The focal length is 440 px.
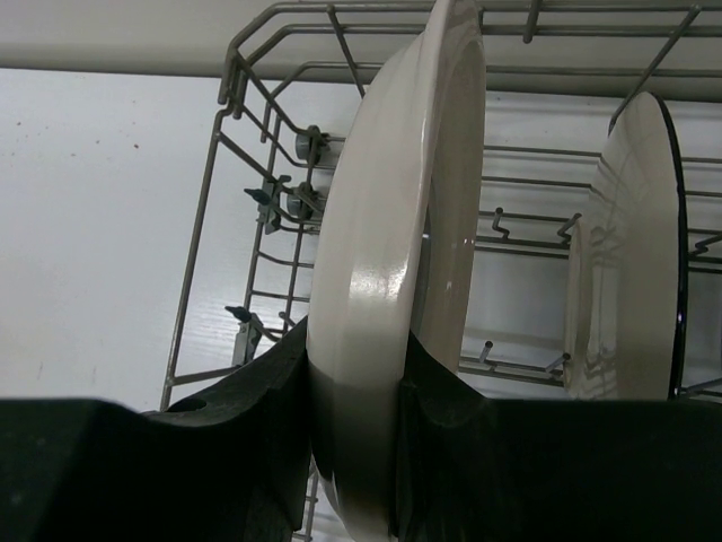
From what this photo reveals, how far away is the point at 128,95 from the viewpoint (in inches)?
18.40

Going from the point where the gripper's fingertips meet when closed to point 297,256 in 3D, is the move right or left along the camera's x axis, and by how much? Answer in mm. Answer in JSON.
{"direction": "left", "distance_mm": 62}

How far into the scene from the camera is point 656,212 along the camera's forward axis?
0.494ft

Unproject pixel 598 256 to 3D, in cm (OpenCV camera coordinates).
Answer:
(10.6, -0.5, 20.5)

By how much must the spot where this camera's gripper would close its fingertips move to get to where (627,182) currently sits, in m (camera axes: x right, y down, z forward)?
(0.114, -0.055, 0.036)

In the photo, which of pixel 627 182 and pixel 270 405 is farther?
pixel 627 182

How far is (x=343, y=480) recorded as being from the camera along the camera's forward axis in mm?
97

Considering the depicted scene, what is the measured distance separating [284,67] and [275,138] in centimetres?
12.6

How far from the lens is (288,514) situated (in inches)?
3.56

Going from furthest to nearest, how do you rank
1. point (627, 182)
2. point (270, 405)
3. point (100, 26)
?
1. point (100, 26)
2. point (627, 182)
3. point (270, 405)

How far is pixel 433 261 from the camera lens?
0.661ft

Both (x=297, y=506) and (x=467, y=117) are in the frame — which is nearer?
(x=297, y=506)

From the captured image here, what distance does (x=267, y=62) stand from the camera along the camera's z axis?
16.81 inches

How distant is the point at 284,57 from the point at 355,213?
37.6 centimetres

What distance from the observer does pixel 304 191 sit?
381 mm

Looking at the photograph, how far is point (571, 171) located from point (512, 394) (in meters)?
0.193

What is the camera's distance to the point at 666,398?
0.438 feet

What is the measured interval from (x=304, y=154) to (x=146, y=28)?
186mm

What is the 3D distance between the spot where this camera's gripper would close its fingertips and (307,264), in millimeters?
263

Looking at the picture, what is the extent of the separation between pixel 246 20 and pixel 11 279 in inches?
14.50

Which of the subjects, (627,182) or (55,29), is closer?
(627,182)

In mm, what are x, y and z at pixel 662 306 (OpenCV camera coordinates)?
(92, 12, 138)

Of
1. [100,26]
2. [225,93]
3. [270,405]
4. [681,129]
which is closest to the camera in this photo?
[270,405]

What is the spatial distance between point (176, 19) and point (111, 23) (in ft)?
0.247

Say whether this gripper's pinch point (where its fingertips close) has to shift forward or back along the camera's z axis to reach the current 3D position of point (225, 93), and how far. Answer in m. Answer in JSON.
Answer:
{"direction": "forward", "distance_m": 0.118}

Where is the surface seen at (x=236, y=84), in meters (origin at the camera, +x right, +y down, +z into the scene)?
(-0.085, -0.116, 0.277)

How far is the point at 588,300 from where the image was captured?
20.9 cm
